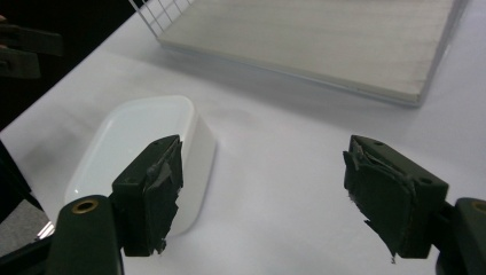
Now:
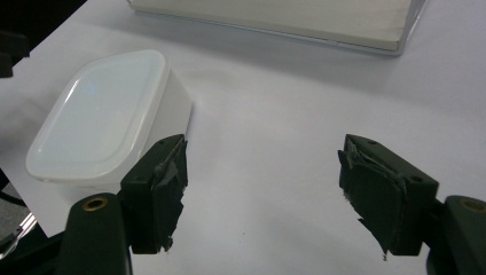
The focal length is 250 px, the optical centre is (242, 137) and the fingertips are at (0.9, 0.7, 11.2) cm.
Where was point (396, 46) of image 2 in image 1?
[416, 98]
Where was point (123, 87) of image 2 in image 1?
[154, 131]
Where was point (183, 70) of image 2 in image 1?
[209, 109]
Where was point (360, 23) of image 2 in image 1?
[380, 73]
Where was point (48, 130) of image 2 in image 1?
[85, 168]
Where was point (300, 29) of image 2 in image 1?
[322, 75]
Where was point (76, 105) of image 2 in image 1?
[110, 145]
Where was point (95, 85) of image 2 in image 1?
[128, 125]
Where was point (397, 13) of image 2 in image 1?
[417, 65]
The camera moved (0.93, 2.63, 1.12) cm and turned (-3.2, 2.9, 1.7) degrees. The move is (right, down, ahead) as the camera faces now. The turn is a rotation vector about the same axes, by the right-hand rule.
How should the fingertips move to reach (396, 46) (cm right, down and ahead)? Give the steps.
Match in image 1: (416, 98)
Lens distortion: small
Corrected for the turn = (416, 98) rotated by (3.2, -2.9, -1.7) degrees = (398, 80)
Shift in y = 80 - 46 = 34 px
Pixels from centre = 80 - 137 = -57 px
Depth = (focal length × move down - pixels from centre × move ahead) / shift = (250 × 2.63 - (-57) × 1.12) / 34 = (657.5 - (-63.84)) / 34 = 721.34 / 34 = 21.2 cm
Right of the camera = (x - centre x) × depth / focal length = (396 - 242) × 21.2 / 250 = 13.1 cm
Down from the camera = (y - centre y) × depth / focal length = (46 - 137) × 21.2 / 250 = -7.7 cm
Offset = (right, down, depth) - fingertips = (13.1, -7.7, 21.2) - (0.9, 0.7, 11.2) = (12.2, -8.4, 10.0) cm
Between the fingers? no
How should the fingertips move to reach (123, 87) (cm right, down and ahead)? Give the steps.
Match in image 1: (154, 131)
Lens distortion: small
Corrected for the turn = (154, 131) rotated by (3.2, -2.9, -1.7) degrees = (139, 120)
Shift in y = 120 - 87 = 33 px
Pixels from centre = 120 - 137 = -17 px
Depth = (focal length × move down - pixels from centre × move ahead) / shift = (250 × 2.63 - (-17) × 1.12) / 33 = (657.5 - (-19.04)) / 33 = 676.54 / 33 = 20.5 cm
Right of the camera = (x - centre x) × depth / focal length = (123 - 242) × 20.5 / 250 = -9.8 cm
Down from the camera = (y - centre y) × depth / focal length = (87 - 137) × 20.5 / 250 = -4.1 cm
Offset = (right, down, depth) - fingertips = (-9.8, -4.1, 20.5) - (0.9, 0.7, 11.2) = (-10.7, -4.8, 9.3) cm
Between the fingers? no
